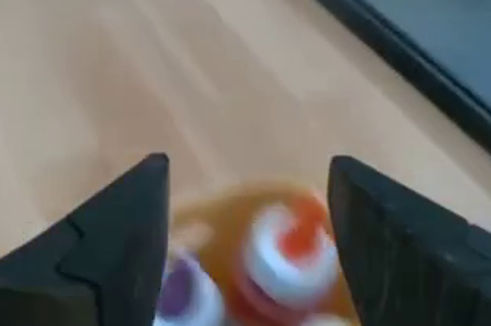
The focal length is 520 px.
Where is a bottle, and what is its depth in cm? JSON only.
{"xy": [282, 282], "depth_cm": 16.8}
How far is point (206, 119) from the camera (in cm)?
34.4
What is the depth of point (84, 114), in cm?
32.9
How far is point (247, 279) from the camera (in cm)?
17.7
